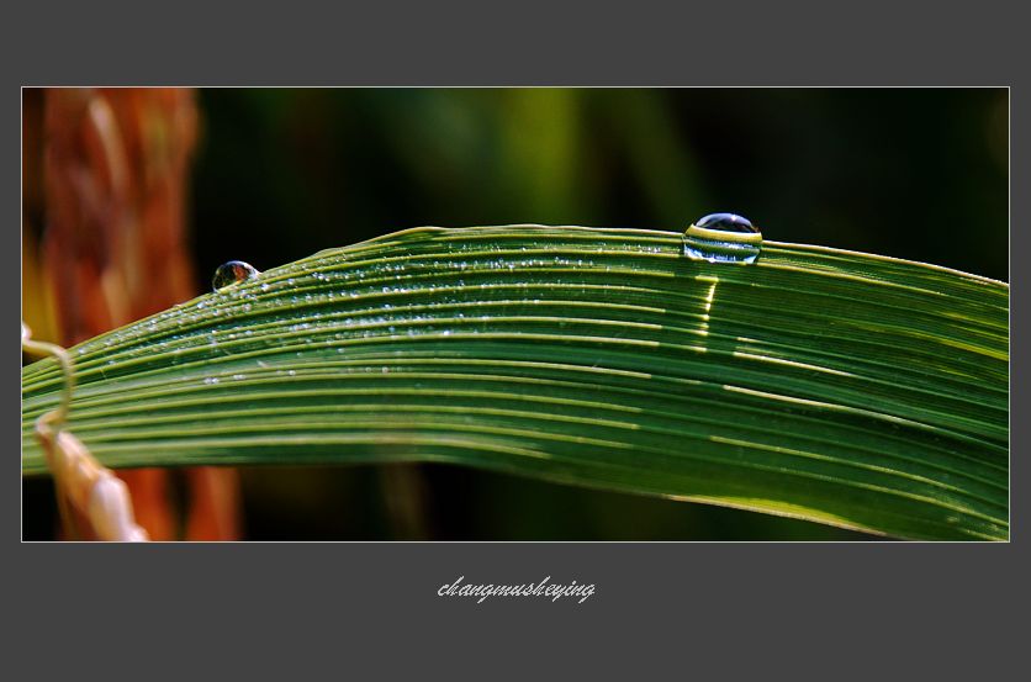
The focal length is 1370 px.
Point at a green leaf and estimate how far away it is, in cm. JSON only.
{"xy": [585, 374], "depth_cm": 6.8}
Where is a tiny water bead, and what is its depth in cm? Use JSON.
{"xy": [723, 239], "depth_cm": 7.0}
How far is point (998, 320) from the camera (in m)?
0.071
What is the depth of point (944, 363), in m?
0.069
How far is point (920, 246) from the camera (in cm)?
10.0
